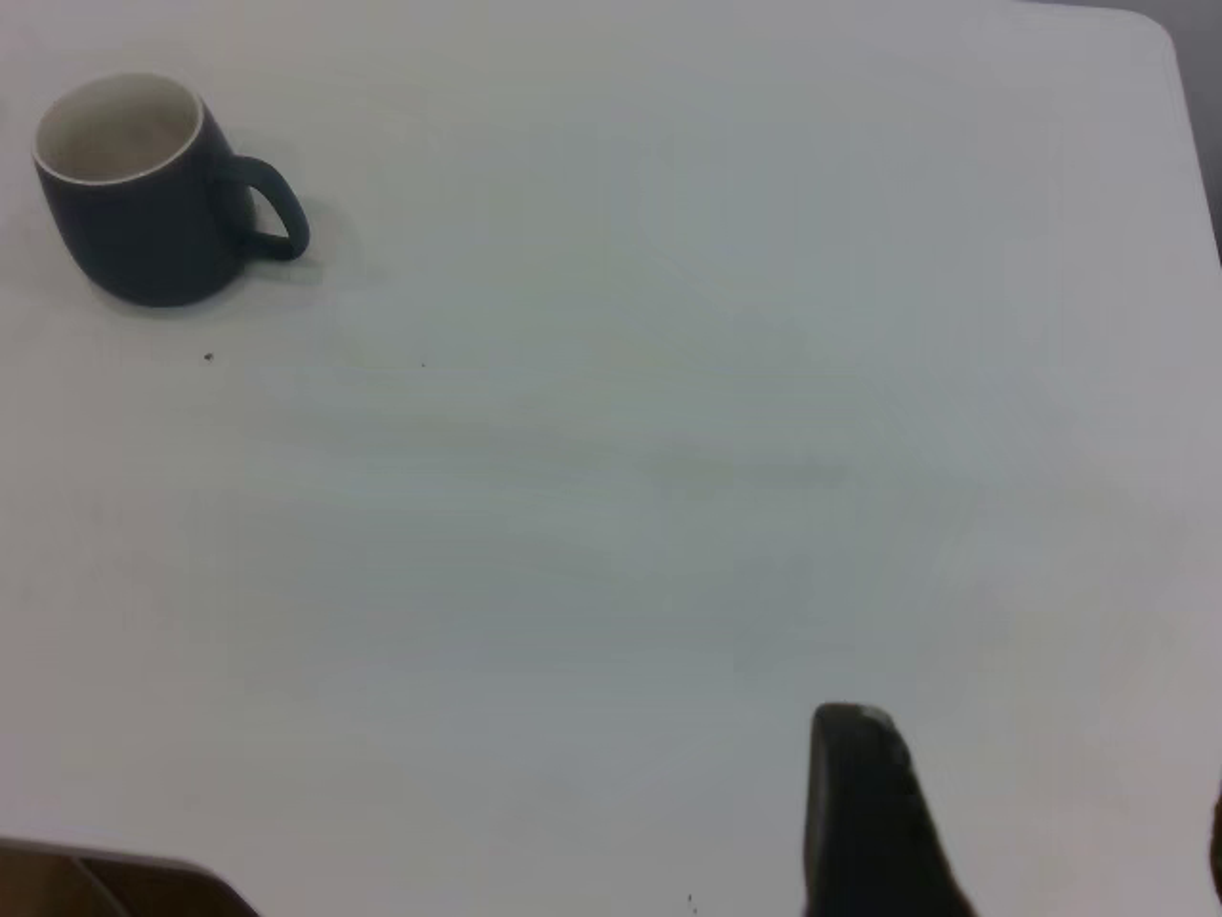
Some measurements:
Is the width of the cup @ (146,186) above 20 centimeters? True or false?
False
